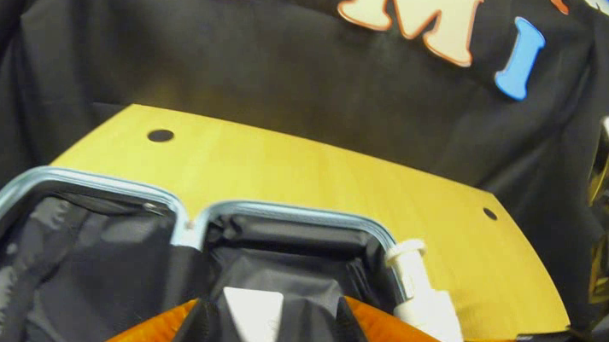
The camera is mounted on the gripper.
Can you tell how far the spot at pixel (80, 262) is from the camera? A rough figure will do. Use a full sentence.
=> In this image, the depth of the spot at pixel (80, 262) is roughly 18cm.
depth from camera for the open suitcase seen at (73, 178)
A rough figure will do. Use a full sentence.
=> The open suitcase seen at (73, 178) is at a depth of 24cm.
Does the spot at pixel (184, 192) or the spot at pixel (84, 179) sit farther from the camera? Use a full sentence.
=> Of the spot at pixel (184, 192) and the spot at pixel (84, 179), the camera is farther from the spot at pixel (184, 192).
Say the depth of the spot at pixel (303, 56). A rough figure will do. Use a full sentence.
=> From where the picture was taken, the spot at pixel (303, 56) is about 55cm away.
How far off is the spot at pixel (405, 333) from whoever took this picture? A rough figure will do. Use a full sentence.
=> The distance from the camera to the spot at pixel (405, 333) is 9cm.
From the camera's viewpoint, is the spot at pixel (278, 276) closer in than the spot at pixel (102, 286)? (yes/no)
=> no
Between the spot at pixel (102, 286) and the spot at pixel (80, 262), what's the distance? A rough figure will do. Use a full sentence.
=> Measured in 3D, the distance from the spot at pixel (102, 286) to the spot at pixel (80, 262) is 4cm.
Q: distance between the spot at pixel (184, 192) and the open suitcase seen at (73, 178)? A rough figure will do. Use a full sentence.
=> The vector from the spot at pixel (184, 192) to the open suitcase seen at (73, 178) has a length of 17cm.
